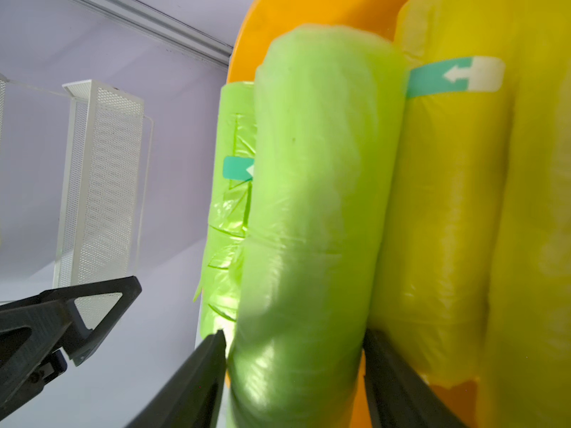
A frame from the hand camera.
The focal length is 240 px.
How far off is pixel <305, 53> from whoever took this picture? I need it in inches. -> 2.6
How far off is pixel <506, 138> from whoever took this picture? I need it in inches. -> 2.6
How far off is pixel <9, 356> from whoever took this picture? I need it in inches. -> 5.8
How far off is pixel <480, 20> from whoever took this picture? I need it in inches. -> 2.7
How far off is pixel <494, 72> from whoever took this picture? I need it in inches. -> 2.6
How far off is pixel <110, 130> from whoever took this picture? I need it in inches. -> 12.9
